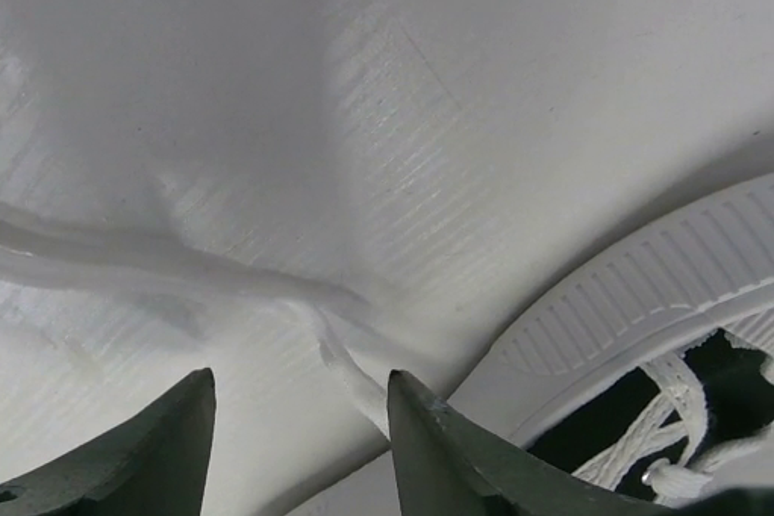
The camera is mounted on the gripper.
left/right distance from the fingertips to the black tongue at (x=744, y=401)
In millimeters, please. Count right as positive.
+120
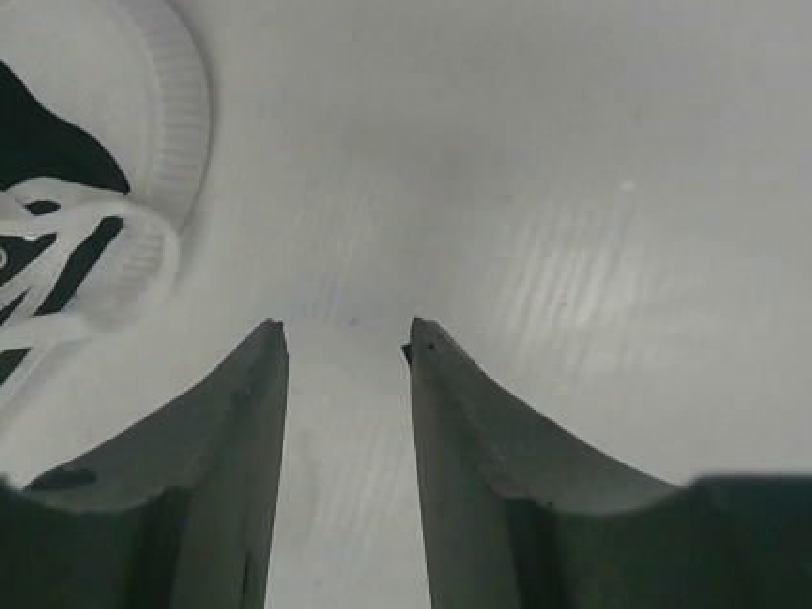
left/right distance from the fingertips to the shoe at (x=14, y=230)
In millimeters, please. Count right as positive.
-110
